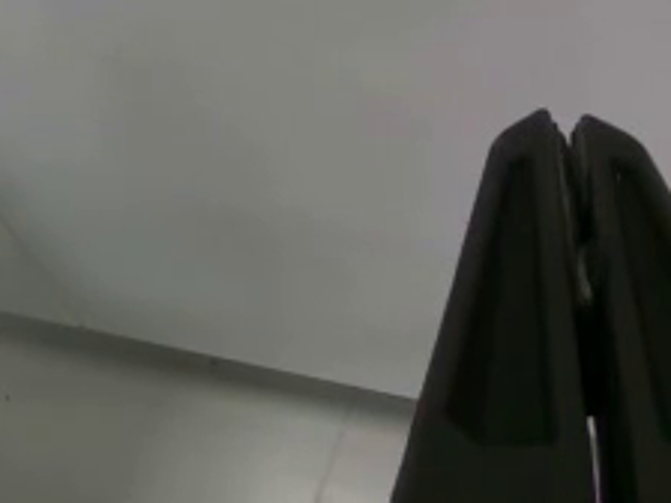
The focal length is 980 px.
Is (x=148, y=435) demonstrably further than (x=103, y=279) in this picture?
Yes

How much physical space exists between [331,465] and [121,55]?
15.65 inches

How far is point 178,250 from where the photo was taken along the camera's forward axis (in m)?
0.581

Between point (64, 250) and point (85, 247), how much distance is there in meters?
0.021

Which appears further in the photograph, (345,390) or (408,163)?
(345,390)

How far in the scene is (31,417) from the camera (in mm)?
810

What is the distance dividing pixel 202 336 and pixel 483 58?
0.371m

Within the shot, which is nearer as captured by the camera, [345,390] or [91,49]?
[91,49]

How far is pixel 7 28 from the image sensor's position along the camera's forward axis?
45.4 centimetres

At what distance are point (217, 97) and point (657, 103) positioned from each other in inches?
7.72

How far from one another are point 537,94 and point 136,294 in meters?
0.362

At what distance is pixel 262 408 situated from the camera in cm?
77.6

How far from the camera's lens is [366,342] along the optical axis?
605 mm

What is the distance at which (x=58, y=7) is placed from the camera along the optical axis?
42.8 cm

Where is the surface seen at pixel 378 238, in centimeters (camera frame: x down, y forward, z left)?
(-0.7, 50.0, -2.3)

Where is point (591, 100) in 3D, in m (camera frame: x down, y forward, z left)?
(-0.058, 0.361, -0.098)

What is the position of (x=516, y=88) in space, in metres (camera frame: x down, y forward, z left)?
(-0.063, 0.370, -0.070)

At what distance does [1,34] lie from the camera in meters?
0.458

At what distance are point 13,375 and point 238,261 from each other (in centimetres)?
34.0

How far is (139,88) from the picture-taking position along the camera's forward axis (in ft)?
1.500

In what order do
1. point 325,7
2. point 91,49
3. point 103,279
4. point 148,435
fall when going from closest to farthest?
point 325,7 → point 91,49 → point 103,279 → point 148,435

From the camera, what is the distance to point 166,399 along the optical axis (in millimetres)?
796

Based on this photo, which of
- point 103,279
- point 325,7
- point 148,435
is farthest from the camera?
point 148,435
